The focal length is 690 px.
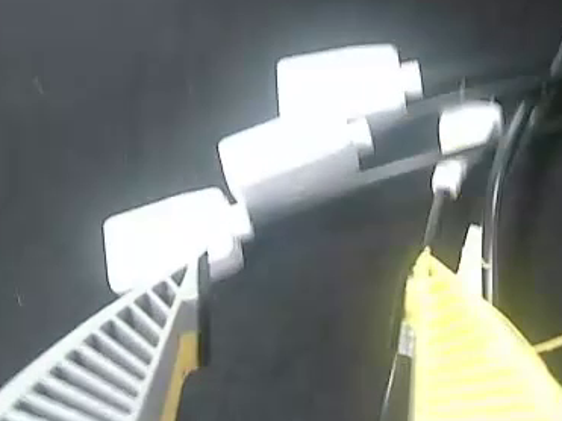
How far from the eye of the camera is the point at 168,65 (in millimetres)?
311

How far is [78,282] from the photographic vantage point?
0.28m

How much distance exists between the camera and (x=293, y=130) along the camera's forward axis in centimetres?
23.7

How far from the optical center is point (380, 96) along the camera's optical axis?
0.24 metres

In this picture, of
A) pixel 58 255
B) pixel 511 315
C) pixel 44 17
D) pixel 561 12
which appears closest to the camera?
pixel 511 315

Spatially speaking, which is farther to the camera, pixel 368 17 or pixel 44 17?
pixel 44 17

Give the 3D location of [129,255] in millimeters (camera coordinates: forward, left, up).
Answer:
(271, 59, -17)

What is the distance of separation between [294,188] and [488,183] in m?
0.07

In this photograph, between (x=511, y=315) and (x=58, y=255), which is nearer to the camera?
(x=511, y=315)

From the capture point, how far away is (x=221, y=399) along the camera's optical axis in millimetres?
241

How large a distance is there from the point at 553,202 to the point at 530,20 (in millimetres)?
73

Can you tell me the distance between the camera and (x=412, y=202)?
0.25 meters

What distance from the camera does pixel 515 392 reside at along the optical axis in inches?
3.68

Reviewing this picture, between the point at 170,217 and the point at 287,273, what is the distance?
54 mm

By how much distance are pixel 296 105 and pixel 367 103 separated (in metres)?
0.03

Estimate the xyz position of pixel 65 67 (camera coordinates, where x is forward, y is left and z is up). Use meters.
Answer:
(0.331, 0.105, 0.070)

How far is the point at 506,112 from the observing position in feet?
0.80

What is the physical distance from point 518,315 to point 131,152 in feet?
0.56

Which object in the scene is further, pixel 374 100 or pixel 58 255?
pixel 58 255

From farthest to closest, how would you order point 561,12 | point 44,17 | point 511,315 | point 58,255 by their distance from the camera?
1. point 44,17
2. point 58,255
3. point 561,12
4. point 511,315

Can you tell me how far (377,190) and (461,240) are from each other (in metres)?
0.03

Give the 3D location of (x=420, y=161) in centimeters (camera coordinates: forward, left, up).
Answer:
(24.9, -5.0, 1.8)

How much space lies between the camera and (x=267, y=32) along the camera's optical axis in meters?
0.30
